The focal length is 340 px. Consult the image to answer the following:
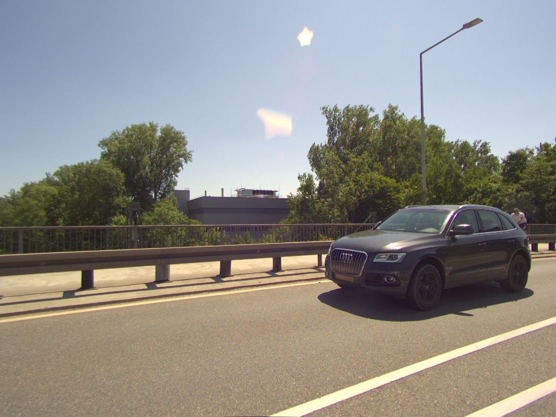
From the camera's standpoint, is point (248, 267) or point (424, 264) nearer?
point (424, 264)

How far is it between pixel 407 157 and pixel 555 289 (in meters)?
57.5

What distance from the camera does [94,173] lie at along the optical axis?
75.3 meters

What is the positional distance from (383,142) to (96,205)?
61630mm

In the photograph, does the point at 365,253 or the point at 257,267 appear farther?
the point at 257,267

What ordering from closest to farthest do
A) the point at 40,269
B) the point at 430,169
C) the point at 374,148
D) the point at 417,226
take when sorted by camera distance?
the point at 40,269, the point at 417,226, the point at 430,169, the point at 374,148

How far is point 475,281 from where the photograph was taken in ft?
24.4

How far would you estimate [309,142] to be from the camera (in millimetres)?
78445

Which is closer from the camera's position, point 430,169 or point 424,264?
point 424,264

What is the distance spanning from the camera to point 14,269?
5041mm

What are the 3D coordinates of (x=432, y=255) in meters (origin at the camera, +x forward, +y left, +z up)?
(5.99, -2.65, -0.78)

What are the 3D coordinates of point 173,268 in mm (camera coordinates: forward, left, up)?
(7914, 2444, -1341)

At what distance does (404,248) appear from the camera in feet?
18.2

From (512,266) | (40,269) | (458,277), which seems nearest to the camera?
(40,269)

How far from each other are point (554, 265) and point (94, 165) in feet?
266

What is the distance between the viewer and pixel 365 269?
575 centimetres

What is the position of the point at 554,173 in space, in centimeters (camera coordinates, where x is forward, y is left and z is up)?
(2930, -2282, 275)

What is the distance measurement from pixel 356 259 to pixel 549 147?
123 ft

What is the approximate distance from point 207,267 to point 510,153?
120 feet

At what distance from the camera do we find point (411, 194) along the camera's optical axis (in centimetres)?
4669

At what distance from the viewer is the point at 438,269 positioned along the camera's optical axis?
18.6 feet

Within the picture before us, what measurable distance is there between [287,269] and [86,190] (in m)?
79.1

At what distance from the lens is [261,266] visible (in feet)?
26.7
